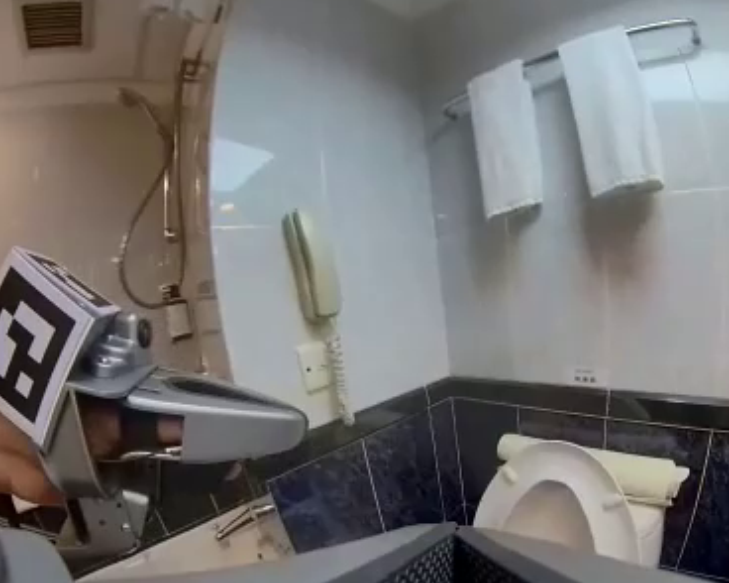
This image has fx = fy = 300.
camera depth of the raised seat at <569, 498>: 35.3 centimeters.
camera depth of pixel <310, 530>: 52.8 centimeters.
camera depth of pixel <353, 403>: 65.0 centimeters.
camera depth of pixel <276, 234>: 61.1 centimeters.
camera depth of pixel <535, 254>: 61.7 centimeters.
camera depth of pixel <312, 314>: 59.6 centimeters.
